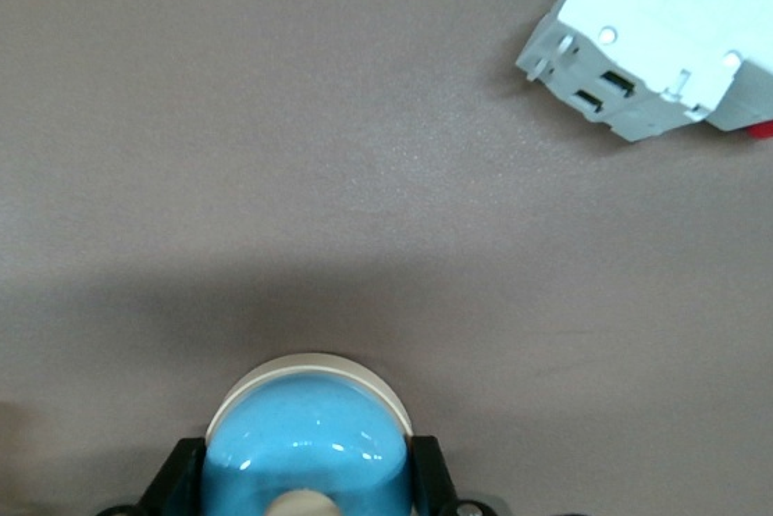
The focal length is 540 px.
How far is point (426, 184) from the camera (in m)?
0.160
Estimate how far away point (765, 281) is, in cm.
15.9
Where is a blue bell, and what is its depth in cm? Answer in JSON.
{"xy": [306, 493], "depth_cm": 12.5}
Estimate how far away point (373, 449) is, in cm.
13.3
